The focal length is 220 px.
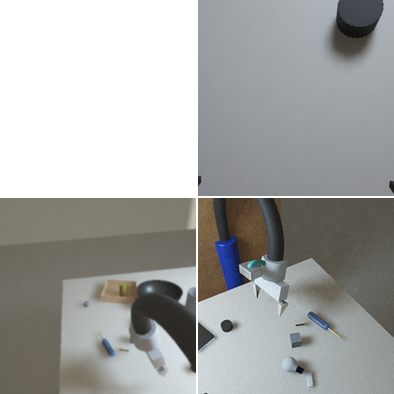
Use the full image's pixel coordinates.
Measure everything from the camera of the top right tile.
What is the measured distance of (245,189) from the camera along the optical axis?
17.3 cm

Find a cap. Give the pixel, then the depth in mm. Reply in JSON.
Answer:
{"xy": [358, 17], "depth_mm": 162}

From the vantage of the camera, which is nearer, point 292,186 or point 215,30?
point 292,186

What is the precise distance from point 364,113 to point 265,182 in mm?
93

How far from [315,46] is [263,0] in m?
0.064

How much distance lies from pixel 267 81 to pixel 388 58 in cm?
9.8

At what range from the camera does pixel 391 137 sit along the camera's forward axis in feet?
0.543

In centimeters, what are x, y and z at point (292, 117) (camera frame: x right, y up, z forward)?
(-0.3, -1.5, 17.7)

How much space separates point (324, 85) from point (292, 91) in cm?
2.6

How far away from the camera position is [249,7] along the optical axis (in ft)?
0.644

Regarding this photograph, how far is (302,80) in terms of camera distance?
18.0 cm

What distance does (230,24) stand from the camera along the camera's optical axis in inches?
7.72

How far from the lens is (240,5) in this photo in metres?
0.198

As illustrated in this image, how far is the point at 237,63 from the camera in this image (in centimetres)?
19.0

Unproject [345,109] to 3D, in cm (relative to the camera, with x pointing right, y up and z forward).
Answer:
(3.9, -0.9, 17.3)

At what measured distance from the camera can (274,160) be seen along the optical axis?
0.174m
